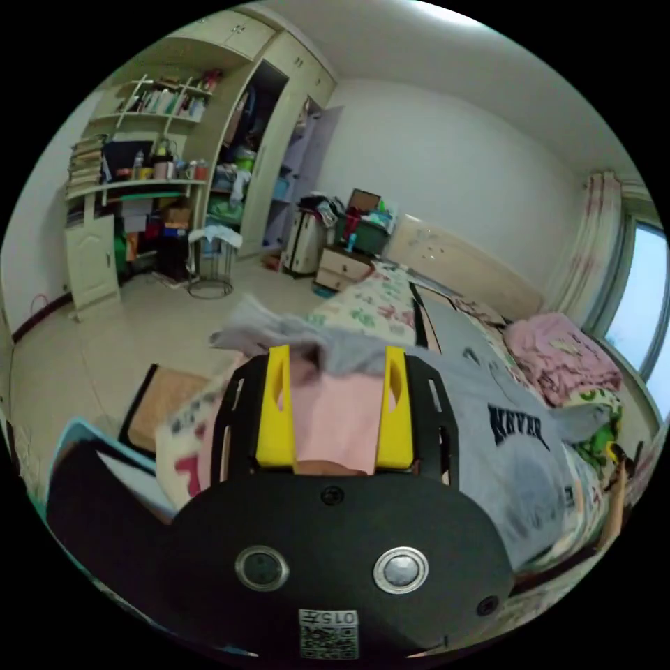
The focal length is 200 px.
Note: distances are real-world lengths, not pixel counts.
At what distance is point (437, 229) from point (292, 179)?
2.661 m

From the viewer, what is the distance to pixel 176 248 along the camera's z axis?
183.3cm

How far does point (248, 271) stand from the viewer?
115.18 inches

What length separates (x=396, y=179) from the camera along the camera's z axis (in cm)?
238.1

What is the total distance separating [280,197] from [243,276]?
159.7 cm

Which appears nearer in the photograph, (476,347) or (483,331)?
(476,347)

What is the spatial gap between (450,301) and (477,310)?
0.383 meters

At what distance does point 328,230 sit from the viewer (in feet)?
9.096

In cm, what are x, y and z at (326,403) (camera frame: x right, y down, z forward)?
(-2.1, 12.6, 39.6)

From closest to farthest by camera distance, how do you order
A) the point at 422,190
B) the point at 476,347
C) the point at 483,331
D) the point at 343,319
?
the point at 343,319
the point at 476,347
the point at 483,331
the point at 422,190

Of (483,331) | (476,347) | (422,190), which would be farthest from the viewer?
(422,190)

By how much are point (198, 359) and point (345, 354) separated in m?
1.464

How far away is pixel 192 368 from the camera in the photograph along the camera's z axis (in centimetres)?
131.7

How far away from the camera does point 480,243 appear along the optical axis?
7.815 feet

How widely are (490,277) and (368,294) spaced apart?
260.4 cm

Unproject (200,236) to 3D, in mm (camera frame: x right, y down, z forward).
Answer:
(-1489, -1163, 1674)

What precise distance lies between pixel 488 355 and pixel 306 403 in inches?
55.37

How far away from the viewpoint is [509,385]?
85.2cm

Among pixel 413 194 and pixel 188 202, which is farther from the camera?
pixel 413 194

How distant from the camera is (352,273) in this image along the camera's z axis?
2523 mm

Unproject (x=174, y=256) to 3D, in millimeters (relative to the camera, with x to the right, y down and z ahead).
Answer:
(-2067, -1098, 1872)

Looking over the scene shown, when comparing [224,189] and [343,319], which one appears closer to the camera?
[343,319]

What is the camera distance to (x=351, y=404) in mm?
411
